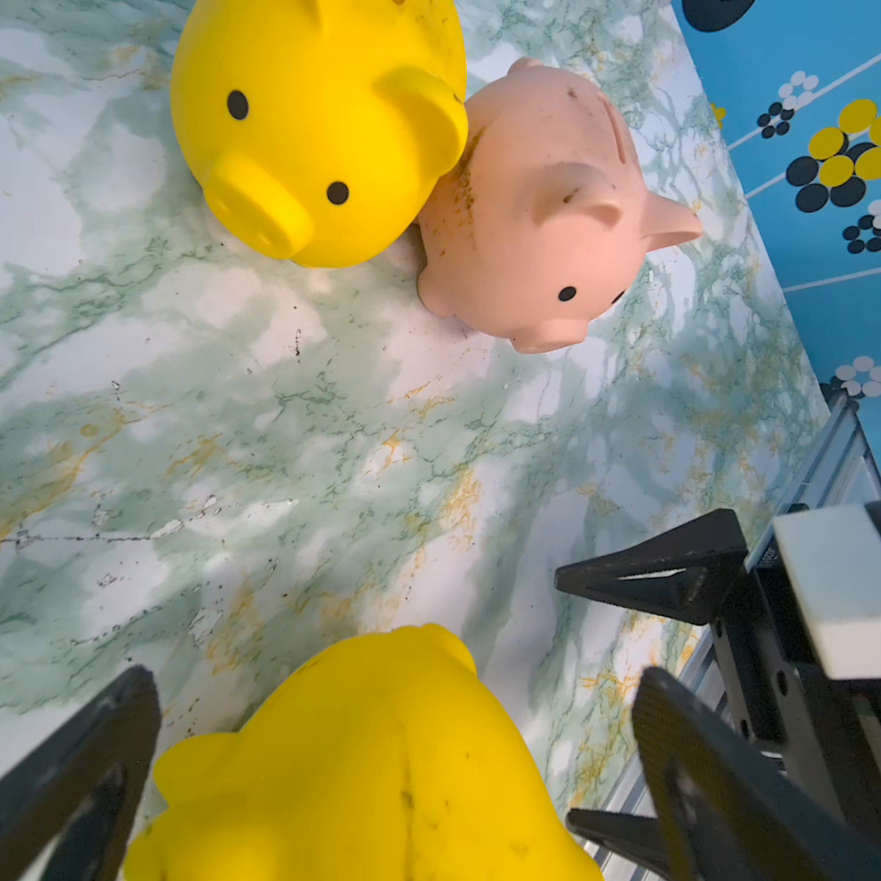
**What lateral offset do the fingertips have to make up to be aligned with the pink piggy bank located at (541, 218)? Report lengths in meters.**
Probably 0.061 m to the right.

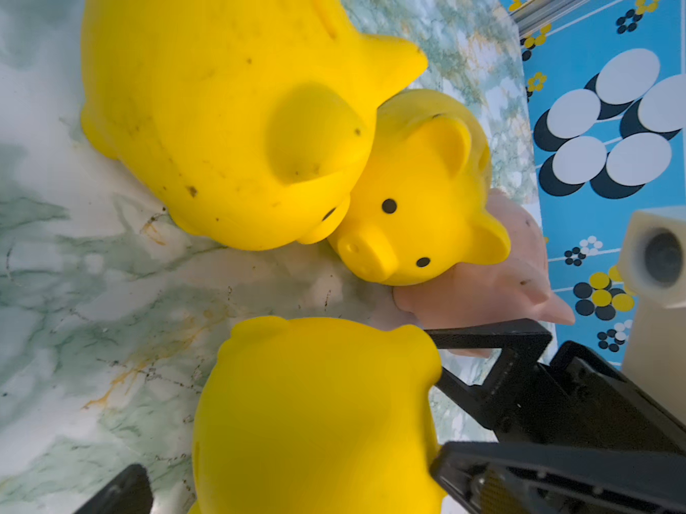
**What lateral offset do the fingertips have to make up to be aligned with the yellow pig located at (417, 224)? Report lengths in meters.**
Probably 0.057 m to the right.

